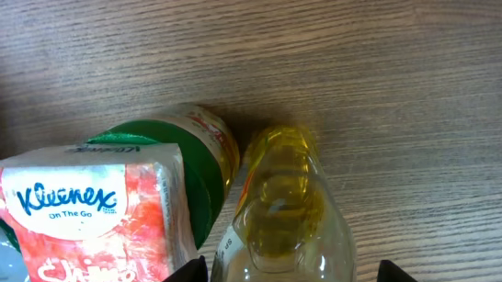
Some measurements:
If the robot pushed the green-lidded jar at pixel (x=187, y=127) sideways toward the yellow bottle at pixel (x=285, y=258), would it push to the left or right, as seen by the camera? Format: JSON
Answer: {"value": "right"}
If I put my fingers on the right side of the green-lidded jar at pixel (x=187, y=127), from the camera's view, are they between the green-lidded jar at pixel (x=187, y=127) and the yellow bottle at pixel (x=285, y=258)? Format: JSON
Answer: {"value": "yes"}
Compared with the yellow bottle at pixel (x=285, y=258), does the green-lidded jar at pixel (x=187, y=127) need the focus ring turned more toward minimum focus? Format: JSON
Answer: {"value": "no"}
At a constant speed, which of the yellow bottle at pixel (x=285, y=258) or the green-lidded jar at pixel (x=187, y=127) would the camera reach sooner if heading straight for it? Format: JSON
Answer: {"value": "the yellow bottle"}
